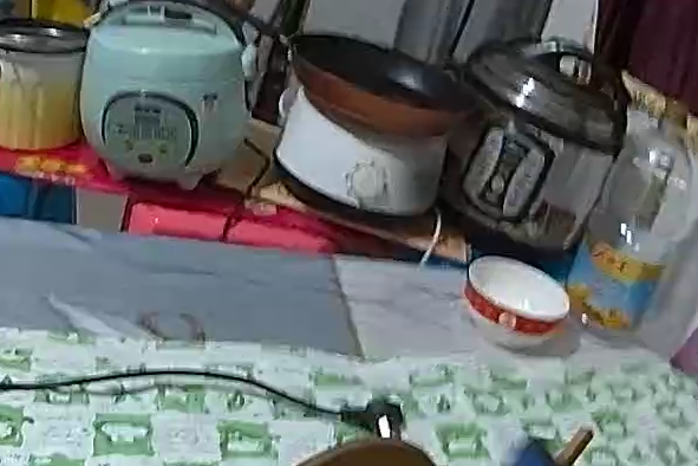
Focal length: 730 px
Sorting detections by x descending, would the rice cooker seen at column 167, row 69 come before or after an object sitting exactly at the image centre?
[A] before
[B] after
[B] after
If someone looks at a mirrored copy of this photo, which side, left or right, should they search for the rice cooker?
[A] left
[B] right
[B] right
